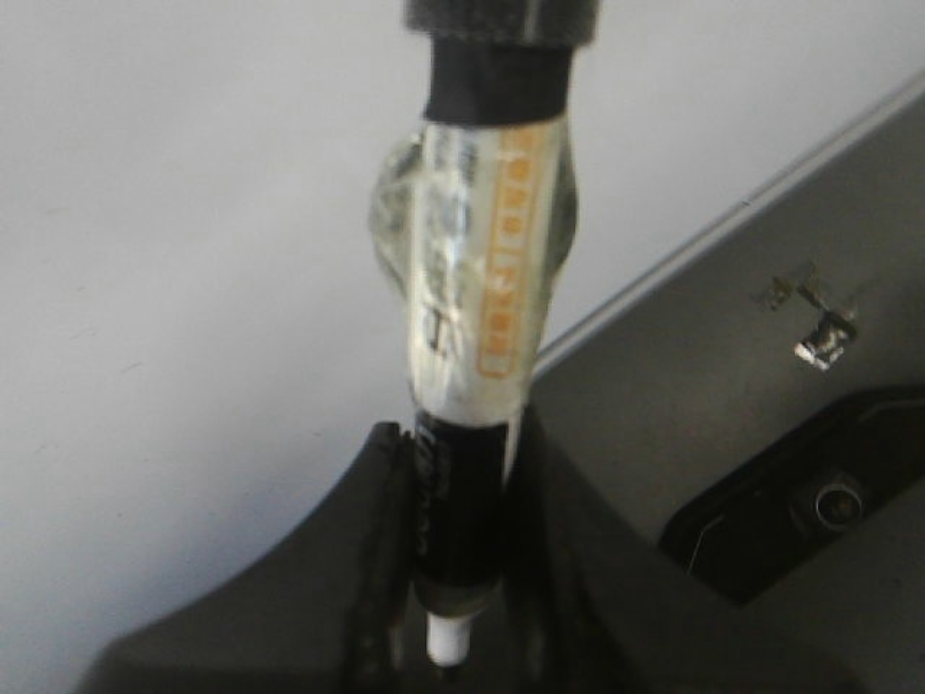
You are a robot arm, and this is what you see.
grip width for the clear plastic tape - 2 cm.
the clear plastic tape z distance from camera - 8 cm.
